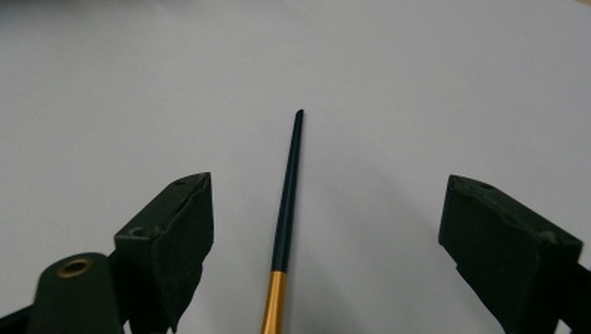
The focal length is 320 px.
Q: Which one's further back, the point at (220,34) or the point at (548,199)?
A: the point at (220,34)
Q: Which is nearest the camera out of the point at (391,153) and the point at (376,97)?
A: the point at (391,153)
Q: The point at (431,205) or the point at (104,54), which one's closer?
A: the point at (431,205)
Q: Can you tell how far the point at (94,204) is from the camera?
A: about 17.3 cm
